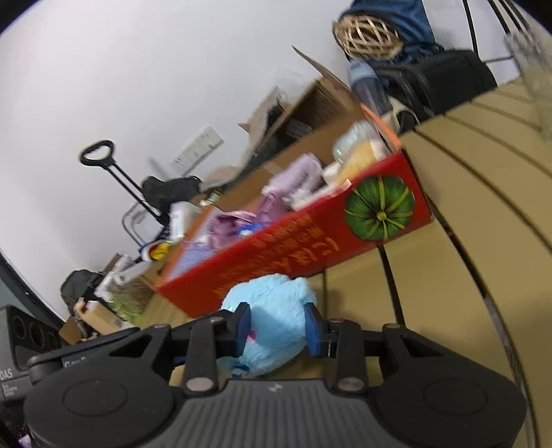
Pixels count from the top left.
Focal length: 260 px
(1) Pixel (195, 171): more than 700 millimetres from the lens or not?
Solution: yes
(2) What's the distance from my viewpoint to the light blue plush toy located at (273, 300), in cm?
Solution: 15.6 centimetres
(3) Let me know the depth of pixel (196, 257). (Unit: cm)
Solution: 33.8 centimetres
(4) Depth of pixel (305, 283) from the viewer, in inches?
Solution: 6.5 inches
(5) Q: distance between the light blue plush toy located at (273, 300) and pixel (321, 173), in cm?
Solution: 24.9 centimetres
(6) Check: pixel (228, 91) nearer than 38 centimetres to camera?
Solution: no
